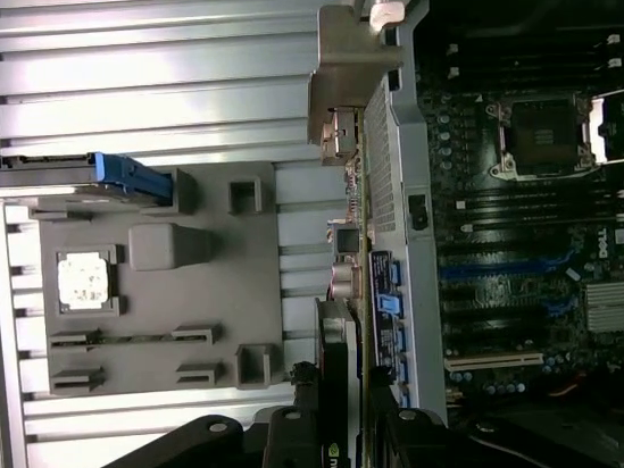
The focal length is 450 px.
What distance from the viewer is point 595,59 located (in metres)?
0.399

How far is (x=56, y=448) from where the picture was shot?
0.417m

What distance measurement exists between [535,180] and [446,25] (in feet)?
0.513

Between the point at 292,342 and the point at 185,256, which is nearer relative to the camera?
the point at 185,256

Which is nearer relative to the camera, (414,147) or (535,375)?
(414,147)

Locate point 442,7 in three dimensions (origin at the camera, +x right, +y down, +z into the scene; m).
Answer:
(0.100, -0.174, 0.346)

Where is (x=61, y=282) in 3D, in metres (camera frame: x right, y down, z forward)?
(-0.221, 0.043, 0.394)

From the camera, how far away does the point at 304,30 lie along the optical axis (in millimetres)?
420

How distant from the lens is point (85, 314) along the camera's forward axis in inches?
15.52

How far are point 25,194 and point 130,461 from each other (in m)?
0.236

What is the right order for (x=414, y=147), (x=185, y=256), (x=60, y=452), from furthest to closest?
(x=60, y=452) > (x=185, y=256) > (x=414, y=147)

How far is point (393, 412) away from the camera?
110 millimetres

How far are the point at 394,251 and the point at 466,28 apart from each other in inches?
9.05

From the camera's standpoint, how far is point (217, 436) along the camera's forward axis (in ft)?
0.310

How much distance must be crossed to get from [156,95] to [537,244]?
375 mm

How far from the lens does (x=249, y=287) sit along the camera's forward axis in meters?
0.414

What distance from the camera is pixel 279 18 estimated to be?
420 millimetres

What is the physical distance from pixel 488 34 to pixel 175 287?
362 millimetres

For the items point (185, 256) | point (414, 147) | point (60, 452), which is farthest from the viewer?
point (60, 452)

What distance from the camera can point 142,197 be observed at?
32.9cm

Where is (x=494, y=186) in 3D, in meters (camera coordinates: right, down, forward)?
(0.164, -0.042, 0.401)

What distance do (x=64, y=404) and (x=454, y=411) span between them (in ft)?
1.177
